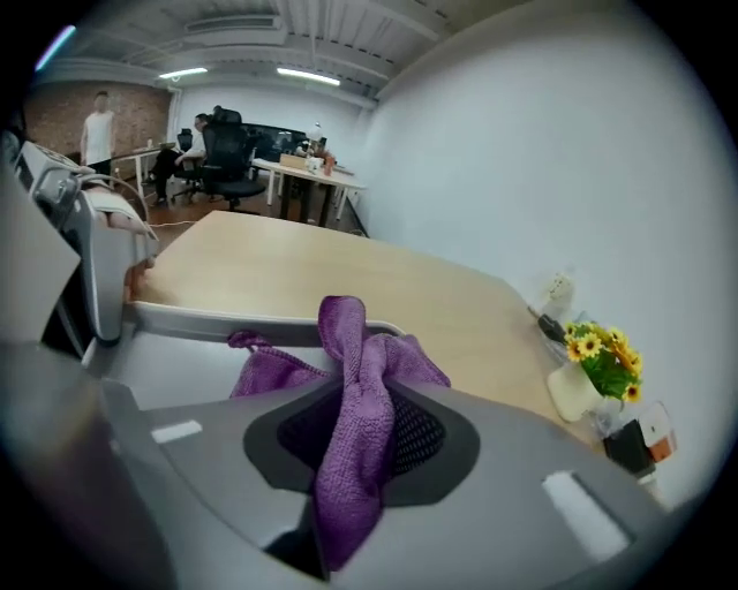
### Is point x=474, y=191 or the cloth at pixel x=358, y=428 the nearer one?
The cloth at pixel x=358, y=428

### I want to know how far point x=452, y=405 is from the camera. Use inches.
2.5 in

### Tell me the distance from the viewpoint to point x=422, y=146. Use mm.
1247 mm

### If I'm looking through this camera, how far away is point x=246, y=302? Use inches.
6.1 in

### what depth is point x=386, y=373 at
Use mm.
102 mm

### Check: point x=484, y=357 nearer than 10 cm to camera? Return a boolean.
False

